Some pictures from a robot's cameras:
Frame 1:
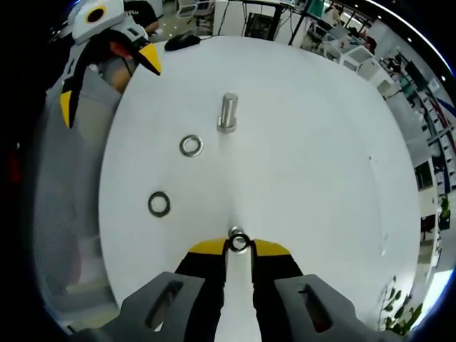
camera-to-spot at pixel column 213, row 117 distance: 0.24 m.
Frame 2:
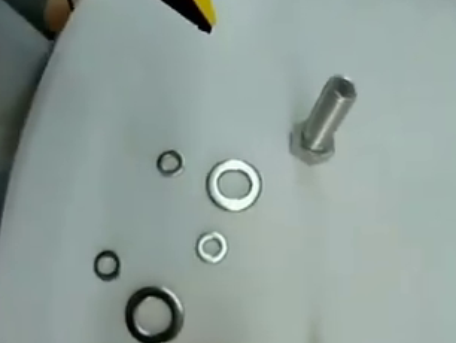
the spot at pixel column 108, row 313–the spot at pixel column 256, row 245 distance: 0.10 m.
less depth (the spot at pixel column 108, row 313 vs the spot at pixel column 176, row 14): The spot at pixel column 108, row 313.
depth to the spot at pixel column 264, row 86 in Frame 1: 0.28 m.
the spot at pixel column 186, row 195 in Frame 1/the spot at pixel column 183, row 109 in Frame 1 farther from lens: The spot at pixel column 183, row 109 in Frame 1.
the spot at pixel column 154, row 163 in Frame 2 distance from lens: 0.21 m.
